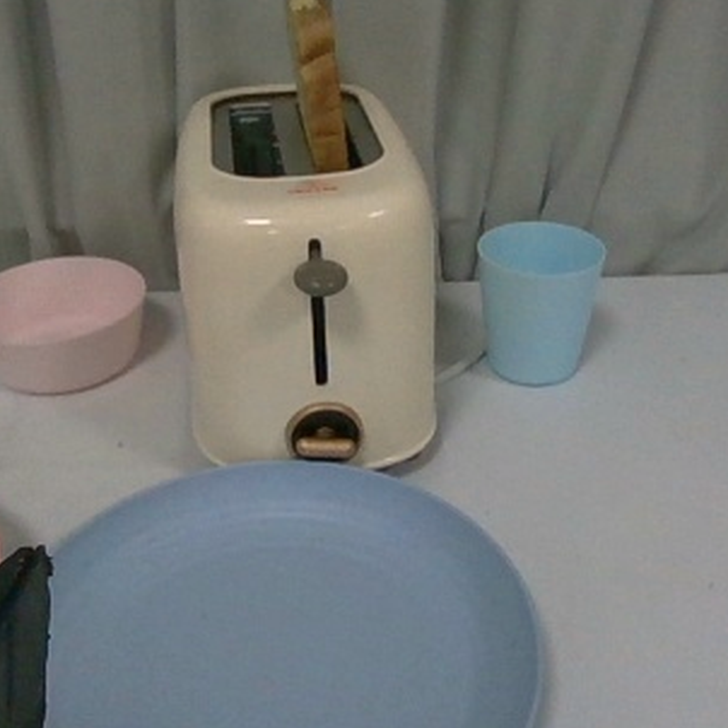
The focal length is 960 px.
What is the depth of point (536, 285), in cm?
55.8
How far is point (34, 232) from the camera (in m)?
0.673
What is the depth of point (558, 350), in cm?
58.5
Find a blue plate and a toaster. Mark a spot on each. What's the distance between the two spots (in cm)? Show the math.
Blue plate: at (295, 649), depth ≈ 42.0 cm
Toaster: at (307, 266), depth ≈ 43.8 cm
Offset in the image plane ≈ 16.9 cm
Depth offset = 43.8 - 42.0 = 1.8 cm
Distance = √(offset in the image plane² + depth offset²) = √(16.9² + 1.8²) = 17.0 cm
